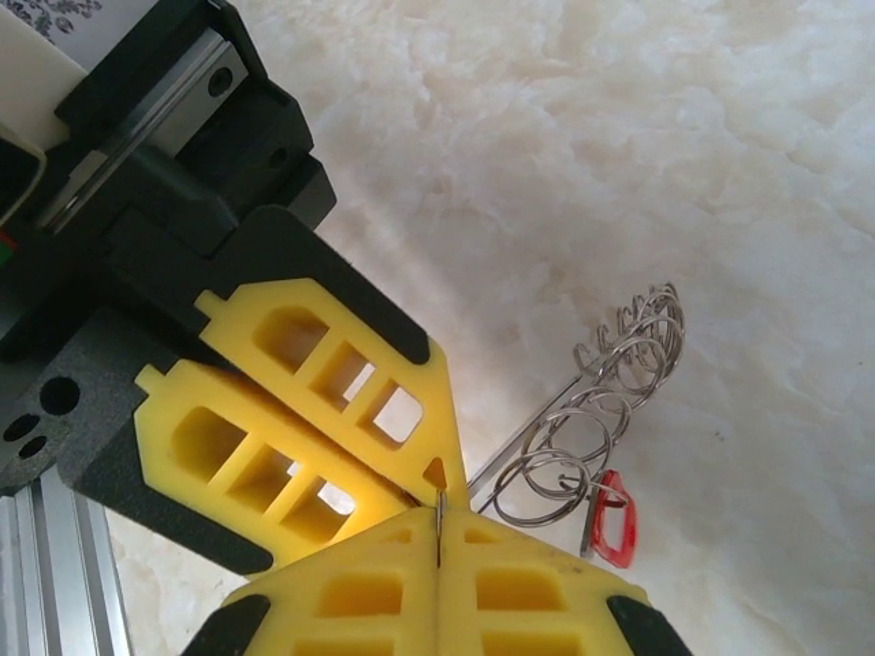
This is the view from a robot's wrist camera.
gripper has to go left to reach the red-tagged key at pixel (621, 556)?
Answer:
no
Given the wrist camera frame, should the end effector be moved up or down to point directly at the red-tagged key at pixel (621, 556)?
Answer:
down
